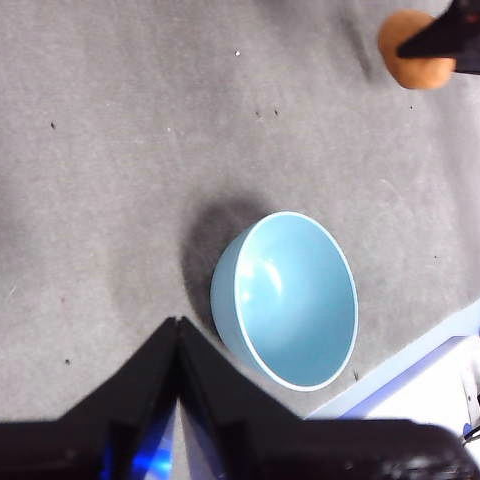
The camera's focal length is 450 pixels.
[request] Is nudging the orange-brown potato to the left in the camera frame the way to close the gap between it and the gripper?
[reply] yes
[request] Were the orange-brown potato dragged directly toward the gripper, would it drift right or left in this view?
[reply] left
